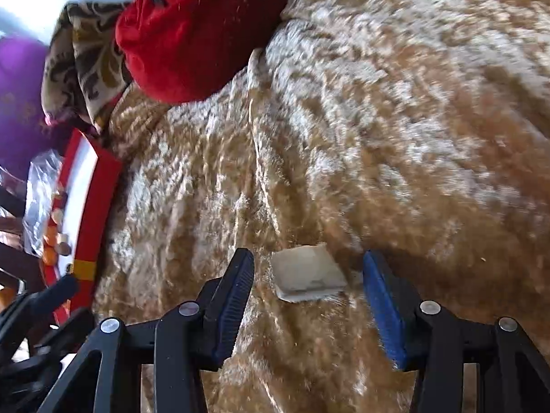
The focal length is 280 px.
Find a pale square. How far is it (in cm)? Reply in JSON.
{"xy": [310, 273], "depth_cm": 11.0}
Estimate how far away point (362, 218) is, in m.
0.120
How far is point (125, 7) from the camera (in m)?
0.283
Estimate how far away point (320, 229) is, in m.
0.129
